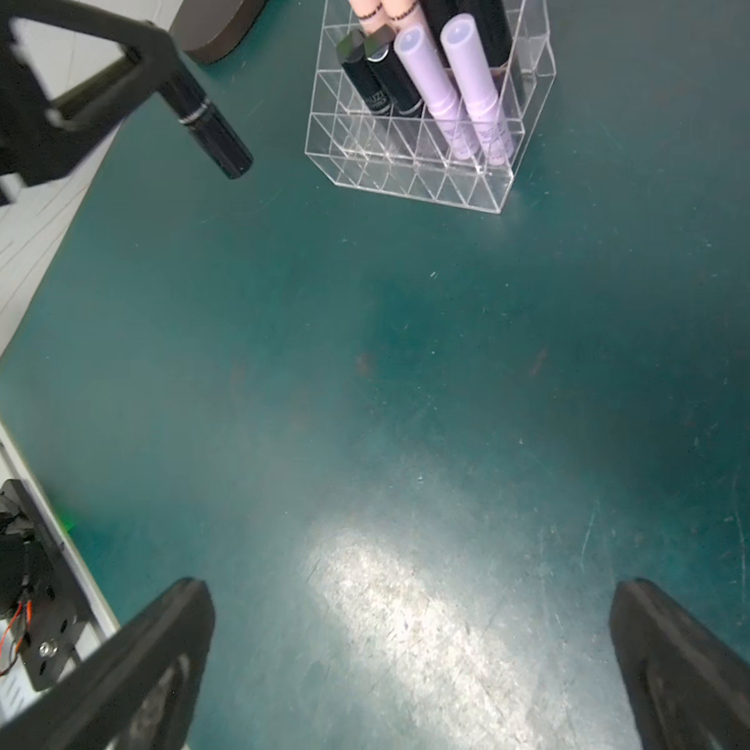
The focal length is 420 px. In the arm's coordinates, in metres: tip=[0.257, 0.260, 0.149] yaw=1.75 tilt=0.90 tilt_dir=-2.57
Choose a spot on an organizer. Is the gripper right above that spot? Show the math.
Organizer: pixel (387, 167)
Spot straight below the gripper: (523, 563)
Gap right in the picture ≈ -0.076 m
Gap up in the picture ≈ 0.258 m
Picture right, in the arm's axes = (cos(yaw), sin(yaw)) = (cos(1.75), sin(1.75)) = (-0.178, 0.984)
Picture up, in the arm's axes = (-sin(yaw), cos(yaw)) = (-0.984, -0.178)
Move = gap right * picture right + gap up * picture up = -0.076 * (-0.178, 0.984) + 0.258 * (-0.984, -0.178) = (-0.240, -0.121) m
Target = tip + move = (0.257, 0.260) + (-0.240, -0.121) = (0.017, 0.139) m
Distance to move = sqrt((-0.240)^2 + (-0.121)^2) = 0.269 m
Lined up (within 0.02 m)? 0.269 >= 0.02, so no
